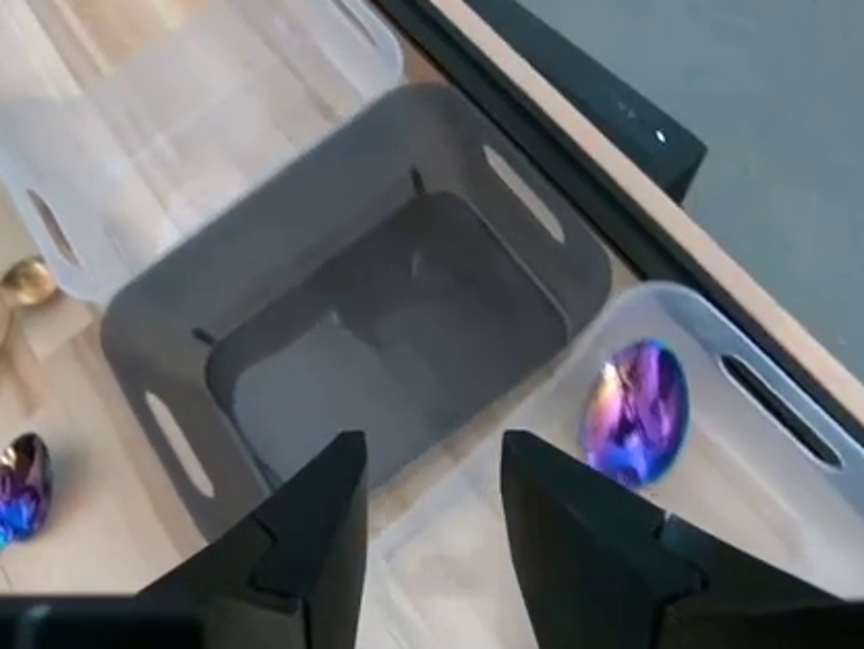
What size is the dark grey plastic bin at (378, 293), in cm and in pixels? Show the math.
Actual size ≈ 20.1 cm
Edge pixels: (158, 453), (540, 176)
Apparent size = sqrt((540 - 158)^2 + (453 - 176)^2) = 472 px
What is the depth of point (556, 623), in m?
0.09
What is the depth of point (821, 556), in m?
0.29
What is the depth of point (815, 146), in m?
1.17
